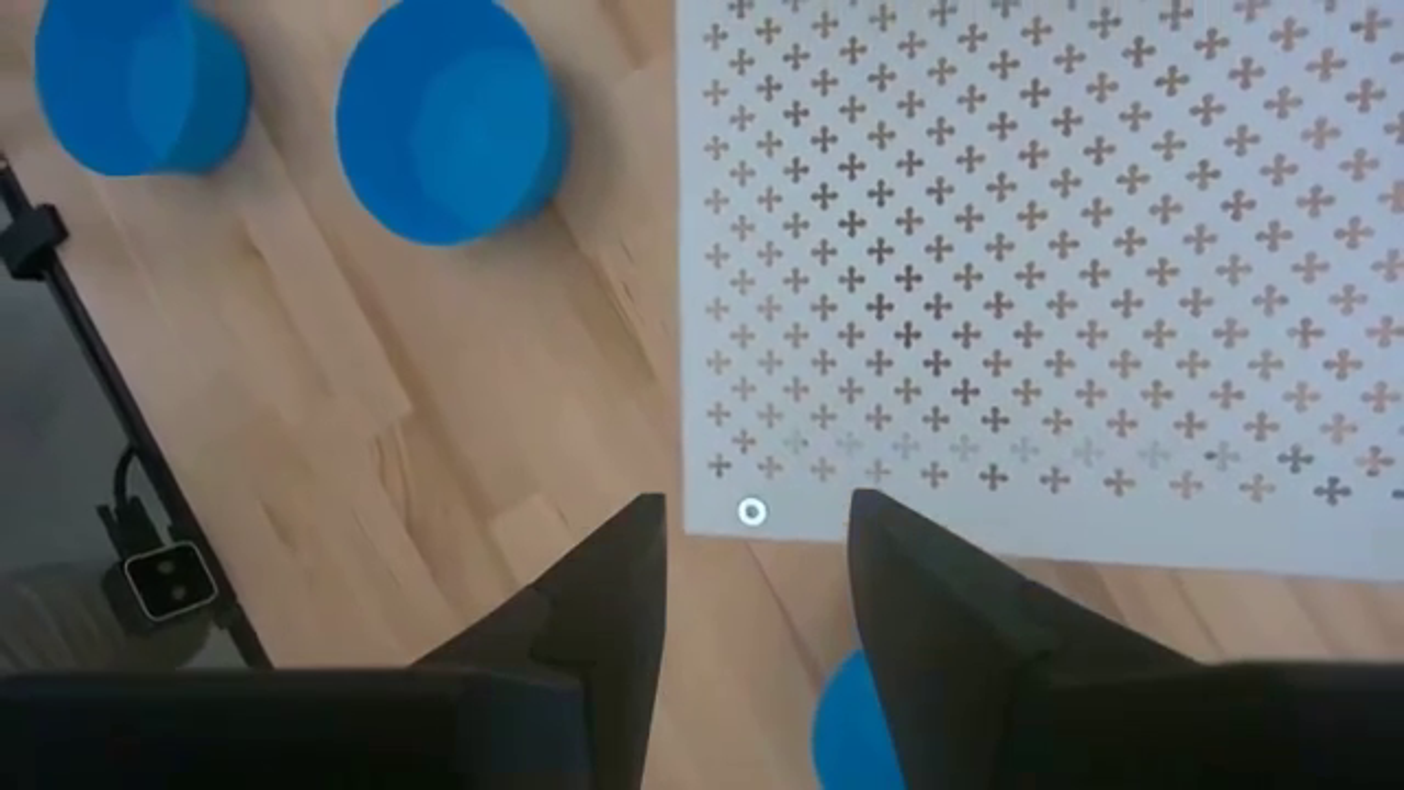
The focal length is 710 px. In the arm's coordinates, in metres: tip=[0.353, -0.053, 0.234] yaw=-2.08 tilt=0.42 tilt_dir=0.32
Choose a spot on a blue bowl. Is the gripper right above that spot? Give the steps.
Blue bowl: pixel (450, 117)
Going straight down, the gripper lands at: (843, 436)
Gap right in the picture ≈ -0.224 m
Gap up in the picture ≈ 0.150 m
Picture right, in the arm's axes = (cos(yaw), sin(yaw)) = (cos(-2.08), sin(-2.08)) = (-0.487, -0.873)
Picture up, in the arm's axes = (-sin(yaw), cos(yaw)) = (0.873, -0.487)
Move = gap right * picture right + gap up * picture up = -0.224 * (-0.487, -0.873) + 0.150 * (0.873, -0.487) = (0.240, 0.123) m
Target = tip + move = (0.353, -0.053) + (0.240, 0.123) = (0.593, 0.070) m
Distance to move = sqrt(0.240^2 + 0.123^2) = 0.270 m
Lined up (within 0.02 m)? 0.270 >= 0.02, so no
